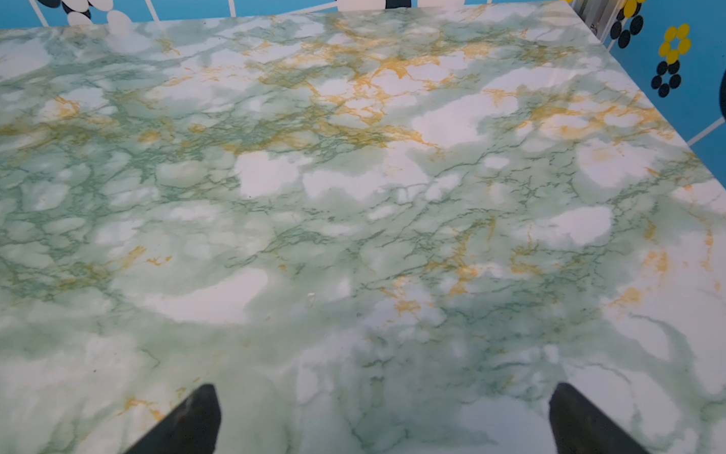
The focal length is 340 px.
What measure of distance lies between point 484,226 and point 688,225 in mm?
125

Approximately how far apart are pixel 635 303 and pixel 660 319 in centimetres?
1.2

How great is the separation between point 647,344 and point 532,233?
73mm

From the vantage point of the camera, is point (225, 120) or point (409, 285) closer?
point (409, 285)

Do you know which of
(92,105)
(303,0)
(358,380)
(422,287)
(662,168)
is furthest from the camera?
(303,0)

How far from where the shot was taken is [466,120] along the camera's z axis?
0.853 ft

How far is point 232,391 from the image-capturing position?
0.540 ft

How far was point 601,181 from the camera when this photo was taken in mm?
223

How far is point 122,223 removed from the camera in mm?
221

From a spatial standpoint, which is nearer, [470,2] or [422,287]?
[422,287]

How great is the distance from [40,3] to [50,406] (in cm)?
41.5

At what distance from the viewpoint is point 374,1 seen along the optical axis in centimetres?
38.4

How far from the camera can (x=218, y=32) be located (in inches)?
13.74

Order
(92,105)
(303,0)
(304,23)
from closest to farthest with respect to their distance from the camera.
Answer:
(92,105)
(304,23)
(303,0)

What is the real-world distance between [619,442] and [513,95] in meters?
0.259

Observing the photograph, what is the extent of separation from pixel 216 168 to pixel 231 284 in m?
0.089

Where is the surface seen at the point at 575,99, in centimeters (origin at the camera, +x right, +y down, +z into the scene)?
(17.6, -9.9, 27.0)

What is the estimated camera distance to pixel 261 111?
0.904 feet

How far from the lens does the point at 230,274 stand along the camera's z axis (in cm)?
19.8

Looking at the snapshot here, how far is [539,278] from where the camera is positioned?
0.616ft

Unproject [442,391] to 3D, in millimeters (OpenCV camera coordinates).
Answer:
(38, 71, 160)

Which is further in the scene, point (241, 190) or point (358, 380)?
point (241, 190)

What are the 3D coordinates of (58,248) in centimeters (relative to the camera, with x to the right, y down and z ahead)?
(-18.3, 1.1, 21.3)
